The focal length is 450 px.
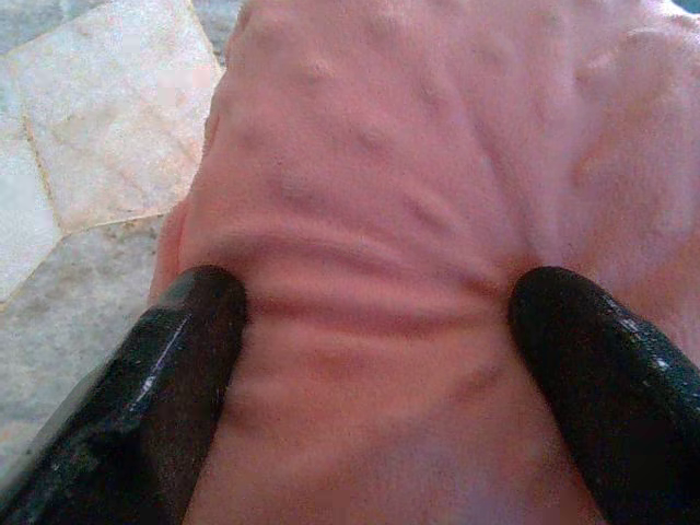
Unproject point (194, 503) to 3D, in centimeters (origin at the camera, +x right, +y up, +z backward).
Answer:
(-2.7, -4.0, -7.4)

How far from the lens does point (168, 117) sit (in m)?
0.48

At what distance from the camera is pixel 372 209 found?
93 mm

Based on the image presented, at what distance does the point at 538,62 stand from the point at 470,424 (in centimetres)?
8.5

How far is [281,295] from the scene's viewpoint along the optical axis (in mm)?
93

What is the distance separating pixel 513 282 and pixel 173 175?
43.5cm

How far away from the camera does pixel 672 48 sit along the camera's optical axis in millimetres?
105

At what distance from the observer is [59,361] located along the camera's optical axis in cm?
35.6

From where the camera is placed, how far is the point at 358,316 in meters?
0.09

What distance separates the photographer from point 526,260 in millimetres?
98

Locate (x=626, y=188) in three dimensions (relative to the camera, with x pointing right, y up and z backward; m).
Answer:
(0.061, 0.017, -0.099)

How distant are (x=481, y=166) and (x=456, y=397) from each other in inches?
1.99

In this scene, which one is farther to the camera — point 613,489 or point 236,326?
point 236,326

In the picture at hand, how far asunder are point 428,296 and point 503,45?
0.211 ft

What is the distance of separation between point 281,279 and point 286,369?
1.8cm

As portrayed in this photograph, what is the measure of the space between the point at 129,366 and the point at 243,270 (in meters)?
0.03

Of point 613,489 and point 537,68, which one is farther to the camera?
point 537,68

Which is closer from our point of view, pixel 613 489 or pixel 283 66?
pixel 613 489

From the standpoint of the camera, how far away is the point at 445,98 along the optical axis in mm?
101

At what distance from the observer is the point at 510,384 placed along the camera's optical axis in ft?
0.29

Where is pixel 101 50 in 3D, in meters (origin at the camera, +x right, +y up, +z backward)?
(-0.282, 0.238, -0.489)
